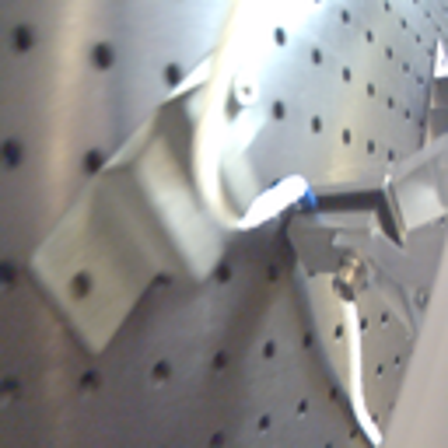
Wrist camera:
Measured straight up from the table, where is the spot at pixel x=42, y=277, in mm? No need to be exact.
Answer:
0 mm.
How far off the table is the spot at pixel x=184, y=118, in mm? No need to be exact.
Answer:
24 mm.
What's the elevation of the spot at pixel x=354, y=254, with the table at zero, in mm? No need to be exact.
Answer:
41 mm.
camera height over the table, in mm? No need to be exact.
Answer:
103 mm.
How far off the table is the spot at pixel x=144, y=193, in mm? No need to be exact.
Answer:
25 mm.
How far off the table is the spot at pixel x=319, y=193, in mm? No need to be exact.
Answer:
19 mm.
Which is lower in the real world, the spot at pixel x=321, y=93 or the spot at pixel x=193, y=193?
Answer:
The spot at pixel x=321, y=93.
